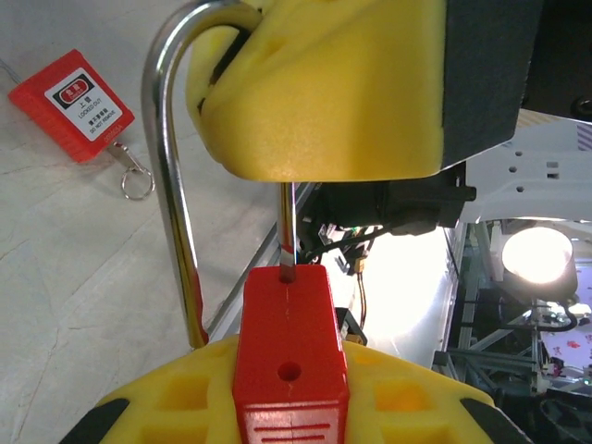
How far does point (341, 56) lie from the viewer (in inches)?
1.89

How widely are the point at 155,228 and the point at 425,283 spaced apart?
61.5 centimetres

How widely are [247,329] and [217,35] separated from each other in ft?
0.182

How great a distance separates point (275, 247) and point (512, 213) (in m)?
0.211

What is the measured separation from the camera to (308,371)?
0.065m

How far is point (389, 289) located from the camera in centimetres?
57.4

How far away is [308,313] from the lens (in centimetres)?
7.8

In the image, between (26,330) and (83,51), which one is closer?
(26,330)

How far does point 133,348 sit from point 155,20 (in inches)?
8.70

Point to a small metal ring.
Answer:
(137, 183)

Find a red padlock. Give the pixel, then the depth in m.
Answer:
[289, 343], 0.071 m

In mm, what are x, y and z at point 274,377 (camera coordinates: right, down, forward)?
(-3, 27, 64)

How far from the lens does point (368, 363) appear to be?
7.6 centimetres

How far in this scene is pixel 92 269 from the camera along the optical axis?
0.208 metres

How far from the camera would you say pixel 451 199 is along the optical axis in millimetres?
315

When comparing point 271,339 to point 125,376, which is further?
point 125,376

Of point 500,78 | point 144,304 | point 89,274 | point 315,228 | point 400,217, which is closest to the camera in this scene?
point 500,78

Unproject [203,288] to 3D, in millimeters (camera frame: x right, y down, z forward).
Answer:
(-66, 49, 273)

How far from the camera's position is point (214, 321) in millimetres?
279
